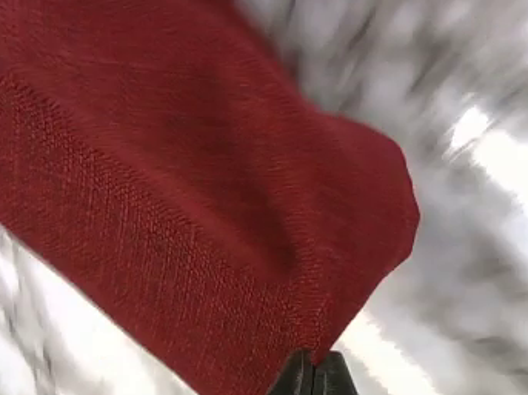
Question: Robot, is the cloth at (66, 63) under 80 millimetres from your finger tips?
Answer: no

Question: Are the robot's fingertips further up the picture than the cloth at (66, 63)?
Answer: no

